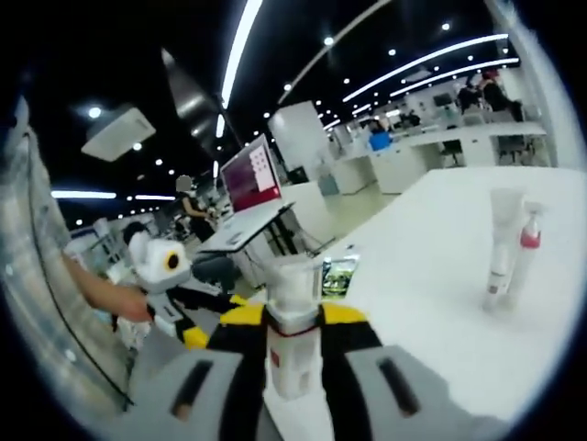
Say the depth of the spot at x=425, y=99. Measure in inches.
The depth is 148.4in.
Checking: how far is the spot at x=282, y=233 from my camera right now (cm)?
The depth is 84.0cm.
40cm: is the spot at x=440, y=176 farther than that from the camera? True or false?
True
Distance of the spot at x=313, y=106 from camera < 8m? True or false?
True
